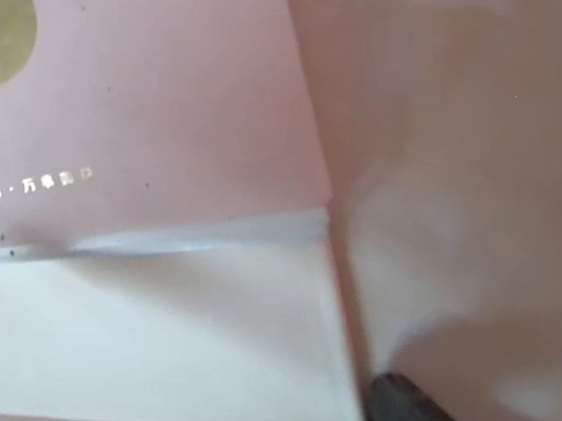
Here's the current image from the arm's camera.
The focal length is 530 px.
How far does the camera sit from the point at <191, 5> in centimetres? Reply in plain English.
The image puts the point at <191, 5> at a depth of 8.6 centimetres.
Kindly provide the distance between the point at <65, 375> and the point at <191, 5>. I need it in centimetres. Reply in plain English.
The Euclidean distance from the point at <65, 375> to the point at <191, 5> measures 8.5 centimetres.
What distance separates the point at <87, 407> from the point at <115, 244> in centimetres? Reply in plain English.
Taking depth into account, the point at <87, 407> and the point at <115, 244> are 4.3 centimetres apart.
